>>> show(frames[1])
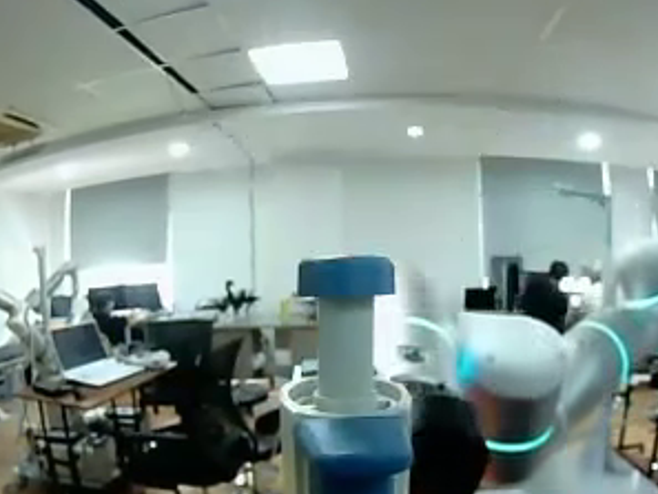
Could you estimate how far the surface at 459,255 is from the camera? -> 5.20m
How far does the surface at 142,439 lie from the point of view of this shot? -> 1.52m
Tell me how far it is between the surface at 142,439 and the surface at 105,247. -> 4.75m
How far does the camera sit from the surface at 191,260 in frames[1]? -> 5.48m
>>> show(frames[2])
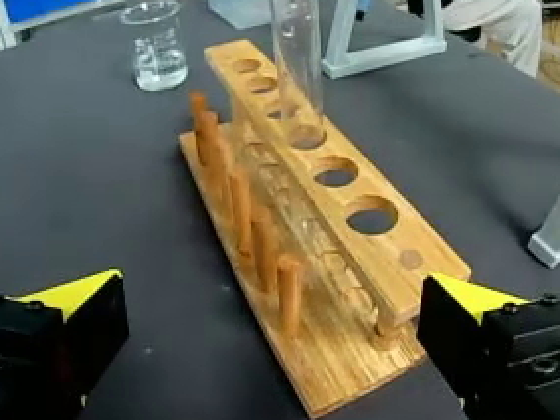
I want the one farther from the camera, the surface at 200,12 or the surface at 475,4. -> the surface at 475,4
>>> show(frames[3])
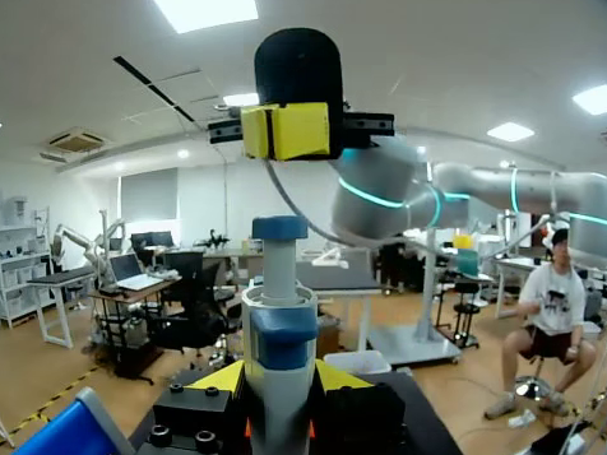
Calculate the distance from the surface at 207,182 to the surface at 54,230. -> 3.21m
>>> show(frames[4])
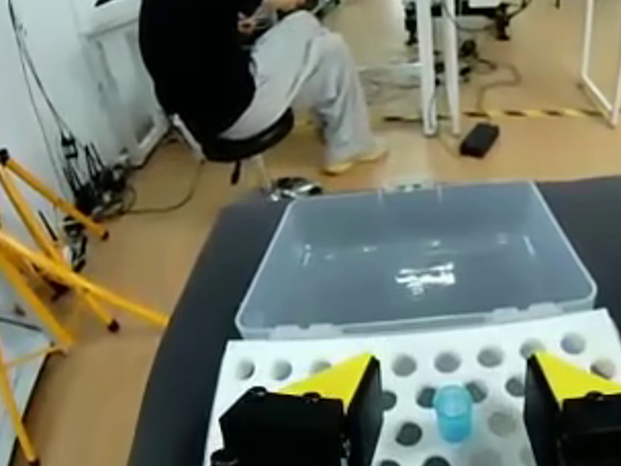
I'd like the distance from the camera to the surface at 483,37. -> 2.47m
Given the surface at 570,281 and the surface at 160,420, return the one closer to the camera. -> the surface at 570,281
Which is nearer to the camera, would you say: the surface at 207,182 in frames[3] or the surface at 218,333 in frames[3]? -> the surface at 218,333 in frames[3]
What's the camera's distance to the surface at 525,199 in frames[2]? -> 0.28m
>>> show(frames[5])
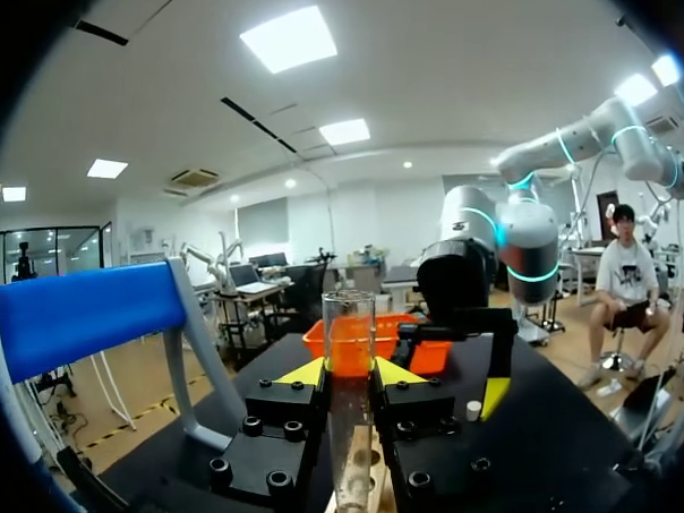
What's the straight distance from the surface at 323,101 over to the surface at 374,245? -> 3.44m
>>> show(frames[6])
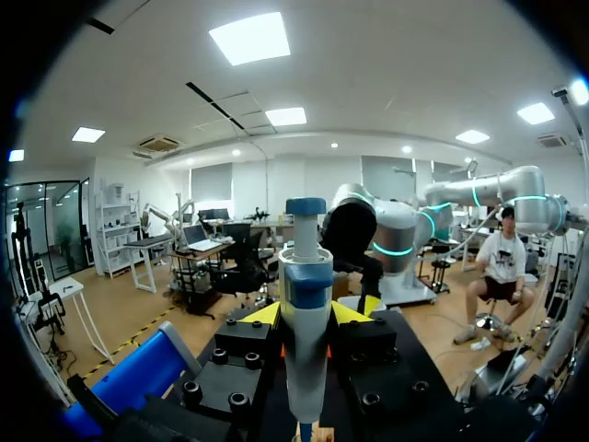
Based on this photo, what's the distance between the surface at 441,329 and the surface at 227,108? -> 3.77m
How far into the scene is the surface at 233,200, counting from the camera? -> 5.44m
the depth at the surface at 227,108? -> 2.25m
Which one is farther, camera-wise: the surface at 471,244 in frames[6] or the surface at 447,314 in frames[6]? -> the surface at 471,244 in frames[6]
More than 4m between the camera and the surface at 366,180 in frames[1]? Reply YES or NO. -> YES
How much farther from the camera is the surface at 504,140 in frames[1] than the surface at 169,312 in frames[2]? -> 4.38m
